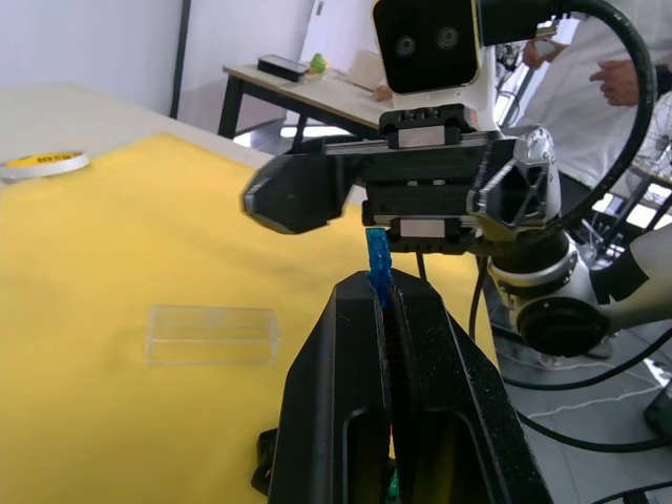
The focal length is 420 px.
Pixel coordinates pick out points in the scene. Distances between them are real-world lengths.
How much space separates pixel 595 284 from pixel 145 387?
334 millimetres

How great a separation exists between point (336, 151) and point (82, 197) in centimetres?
36.7

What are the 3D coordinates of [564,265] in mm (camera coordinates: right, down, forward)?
(166, 14, 299)

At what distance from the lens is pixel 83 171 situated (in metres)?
0.470

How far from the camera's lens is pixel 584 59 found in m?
1.000

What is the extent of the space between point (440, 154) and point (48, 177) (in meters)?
0.454

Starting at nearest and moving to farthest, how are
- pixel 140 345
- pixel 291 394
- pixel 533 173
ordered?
pixel 291 394 < pixel 533 173 < pixel 140 345

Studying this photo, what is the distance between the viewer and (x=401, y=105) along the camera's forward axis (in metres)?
0.178

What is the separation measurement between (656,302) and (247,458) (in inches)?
11.90

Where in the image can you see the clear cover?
[212,333]

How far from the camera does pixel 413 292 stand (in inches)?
3.13

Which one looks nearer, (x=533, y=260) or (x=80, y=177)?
(x=533, y=260)

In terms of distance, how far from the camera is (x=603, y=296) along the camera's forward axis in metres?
0.317

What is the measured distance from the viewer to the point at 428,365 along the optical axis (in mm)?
63

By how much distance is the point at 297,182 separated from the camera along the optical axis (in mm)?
152

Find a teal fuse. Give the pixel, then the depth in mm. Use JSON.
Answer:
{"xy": [377, 263], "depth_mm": 90}

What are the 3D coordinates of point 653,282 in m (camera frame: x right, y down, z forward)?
(0.230, 0.027, 0.296)

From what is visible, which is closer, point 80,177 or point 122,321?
point 122,321

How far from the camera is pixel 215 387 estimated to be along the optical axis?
0.865 feet
